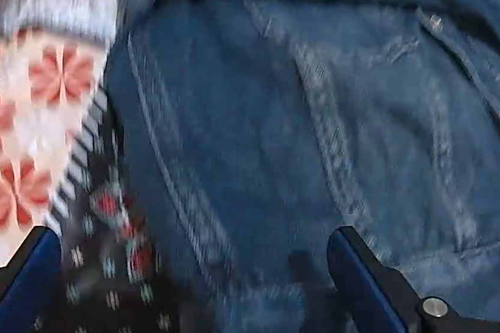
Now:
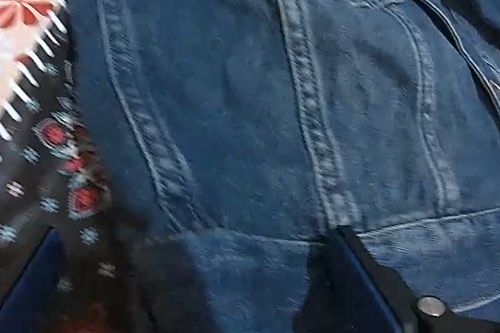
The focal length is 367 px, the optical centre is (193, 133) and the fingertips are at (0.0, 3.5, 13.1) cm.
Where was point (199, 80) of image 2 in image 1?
[234, 151]
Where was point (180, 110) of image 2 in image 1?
[218, 181]
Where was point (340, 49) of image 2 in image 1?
[360, 109]
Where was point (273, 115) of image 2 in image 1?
[303, 178]
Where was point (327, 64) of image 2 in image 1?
[349, 125]
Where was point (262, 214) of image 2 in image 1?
[296, 267]
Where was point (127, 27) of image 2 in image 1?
[165, 101]
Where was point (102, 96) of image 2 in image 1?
[147, 170]
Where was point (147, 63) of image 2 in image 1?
[186, 138]
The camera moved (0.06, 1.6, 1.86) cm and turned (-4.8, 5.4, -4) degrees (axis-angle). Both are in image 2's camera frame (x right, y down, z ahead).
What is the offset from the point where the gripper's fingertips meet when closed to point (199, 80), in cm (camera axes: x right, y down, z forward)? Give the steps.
In image 1: (234, 151)
Lens distortion: small
With the camera's turn undone = (234, 151) rotated by (4.8, -5.4, 4) degrees = (199, 122)
Disparity in y = 122 - 80 = 42 px
Pixels from centre = 122 - 133 = -11 px
Depth = (focal length * move down - pixels from centre * move ahead) / disparity = (367 * 1.6 - (-11) * 1.86) / 42 = (587.2 - (-20.46)) / 42 = 607.66 / 42 = 14.5 cm
Right of the camera = (x - centre x) * depth / focal length = (199 - 193) * 14.5 / 367 = 0.2 cm
Down from the camera = (y - centre y) * depth / focal length = (80 - 133) * 14.5 / 367 = -2.1 cm
Offset = (right, down, depth) - fingertips = (0.2, -2.1, 14.5) - (0.0, 3.5, 13.1) = (0.2, -5.6, 1.4) cm
Between the fingers? no
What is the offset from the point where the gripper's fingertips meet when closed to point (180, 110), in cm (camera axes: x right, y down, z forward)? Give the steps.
In image 1: (218, 181)
Lens distortion: small
With the camera's turn undone = (218, 181) rotated by (4.8, -5.4, 4) degrees = (181, 150)
Disparity in y = 150 - 110 = 40 px
Pixels from centre = 150 - 133 = 17 px
Depth = (focal length * move down - pixels from centre * move ahead) / disparity = (367 * 1.6 - 17 * 1.86) / 40 = (587.2 - 31.62) / 40 = 555.58 / 40 = 13.9 cm
Right of the camera = (x - centre x) * depth / focal length = (180 - 193) * 13.9 / 367 = -0.5 cm
Down from the camera = (y - centre y) * depth / focal length = (110 - 133) * 13.9 / 367 = -0.9 cm
Offset = (right, down, depth) - fingertips = (-0.5, -0.9, 13.9) - (0.0, 3.5, 13.1) = (-0.5, -4.4, 0.8) cm
Between the fingers? no
